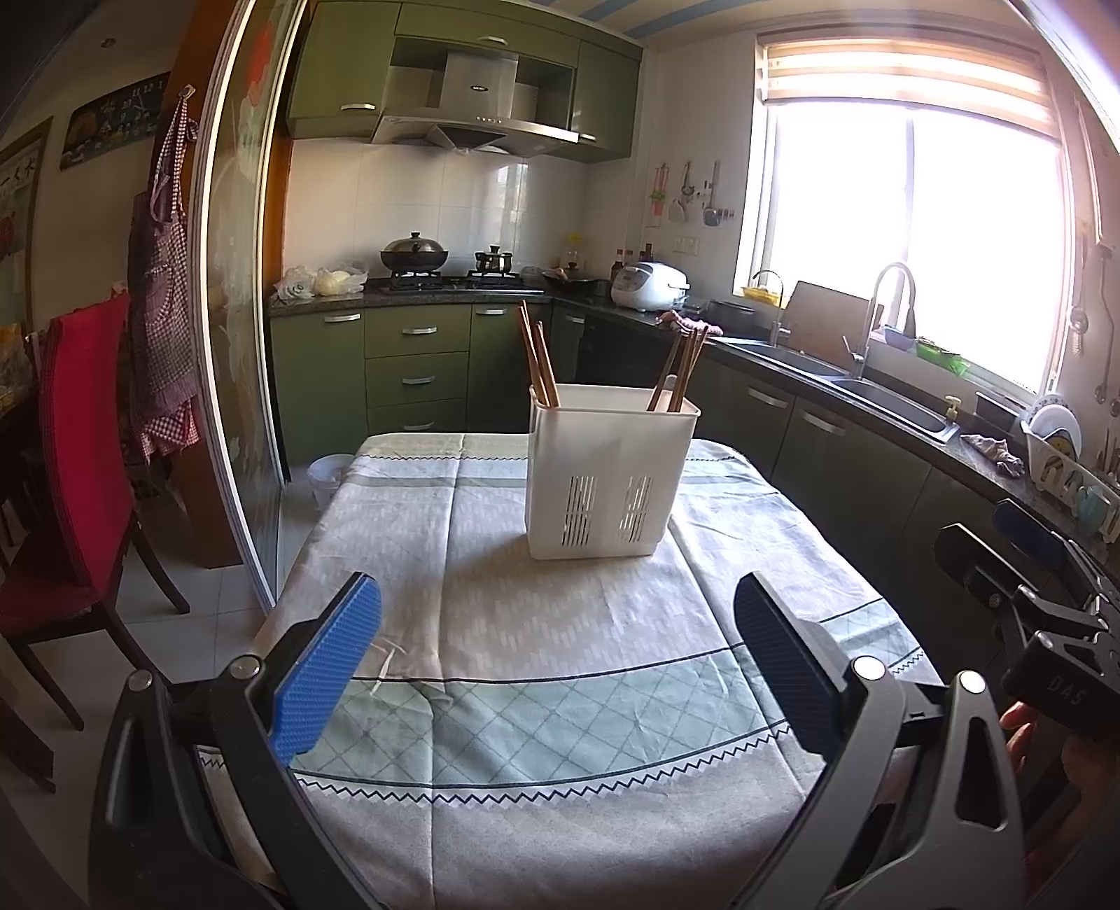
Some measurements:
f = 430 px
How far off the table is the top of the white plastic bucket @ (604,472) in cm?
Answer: 15.5
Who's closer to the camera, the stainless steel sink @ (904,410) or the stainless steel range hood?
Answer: stainless steel sink
